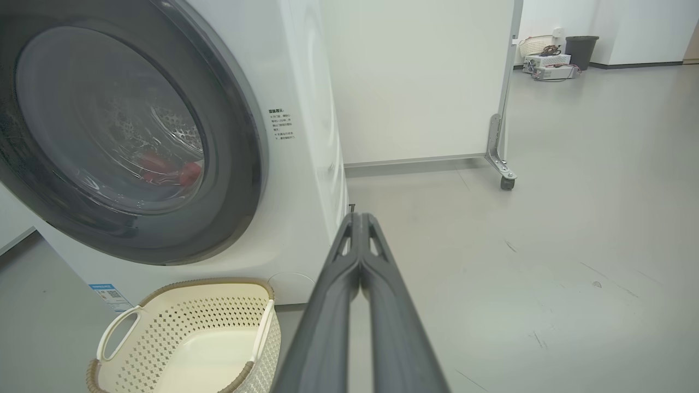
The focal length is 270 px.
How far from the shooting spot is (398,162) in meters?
1.08

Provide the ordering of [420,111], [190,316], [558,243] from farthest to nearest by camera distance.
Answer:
1. [420,111]
2. [558,243]
3. [190,316]

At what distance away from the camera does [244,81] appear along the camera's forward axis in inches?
13.55

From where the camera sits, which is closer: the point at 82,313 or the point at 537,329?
the point at 537,329

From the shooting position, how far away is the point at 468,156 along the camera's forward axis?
1050 millimetres

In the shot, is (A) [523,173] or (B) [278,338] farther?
(A) [523,173]

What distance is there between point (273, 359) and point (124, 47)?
20.62 inches

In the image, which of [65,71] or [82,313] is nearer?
[65,71]

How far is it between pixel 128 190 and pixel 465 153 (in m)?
1.04

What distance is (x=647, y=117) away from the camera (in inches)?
51.35

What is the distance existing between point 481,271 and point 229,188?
1.967ft

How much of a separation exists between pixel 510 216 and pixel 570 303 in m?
0.31

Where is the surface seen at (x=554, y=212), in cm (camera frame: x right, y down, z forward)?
(62.4, 5.1, 80.0)

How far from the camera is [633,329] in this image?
47.9 cm

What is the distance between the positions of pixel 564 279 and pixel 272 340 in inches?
25.44

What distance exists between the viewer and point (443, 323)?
54.9 centimetres

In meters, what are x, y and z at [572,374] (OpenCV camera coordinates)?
(0.382, 0.305, 0.436)

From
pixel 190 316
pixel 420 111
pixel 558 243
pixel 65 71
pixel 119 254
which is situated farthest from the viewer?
pixel 420 111

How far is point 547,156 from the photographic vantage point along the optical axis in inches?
43.02

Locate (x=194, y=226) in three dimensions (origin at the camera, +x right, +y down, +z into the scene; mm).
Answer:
(-254, 52, 441)

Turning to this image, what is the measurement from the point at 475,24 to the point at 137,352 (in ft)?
3.82

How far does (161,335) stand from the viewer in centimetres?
53.2

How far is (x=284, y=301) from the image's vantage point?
59.2 cm
